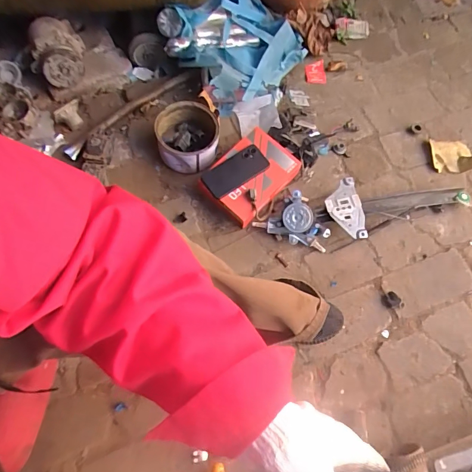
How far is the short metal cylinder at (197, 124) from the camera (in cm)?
97.6
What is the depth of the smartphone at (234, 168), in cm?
94.1
